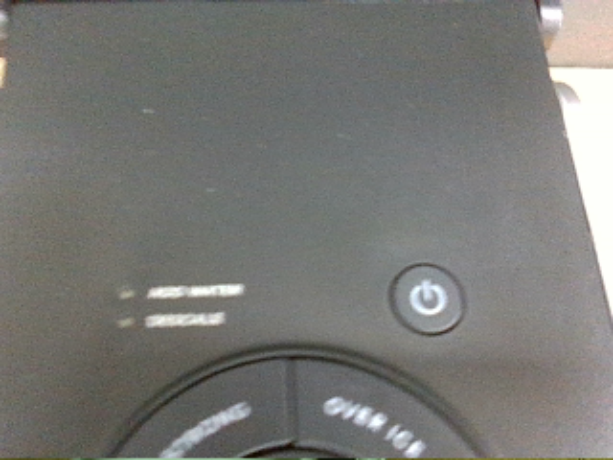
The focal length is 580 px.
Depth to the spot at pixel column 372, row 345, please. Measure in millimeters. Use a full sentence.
The z-distance from the camera to the spot at pixel column 372, row 345 is 95 mm.
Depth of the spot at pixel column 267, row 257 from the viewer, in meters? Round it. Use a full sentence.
The distance between the lens and the spot at pixel column 267, row 257 is 0.10 m.
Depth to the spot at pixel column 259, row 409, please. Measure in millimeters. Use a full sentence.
The spot at pixel column 259, row 409 is at a depth of 90 mm.
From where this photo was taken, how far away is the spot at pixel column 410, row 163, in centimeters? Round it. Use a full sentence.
The z-distance from the camera to the spot at pixel column 410, row 163 is 11 cm.
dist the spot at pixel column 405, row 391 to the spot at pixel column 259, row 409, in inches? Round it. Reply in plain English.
Straight-line distance, the spot at pixel column 405, row 391 to the spot at pixel column 259, row 409: 1 in.
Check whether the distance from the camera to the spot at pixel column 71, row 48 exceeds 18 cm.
Nope.
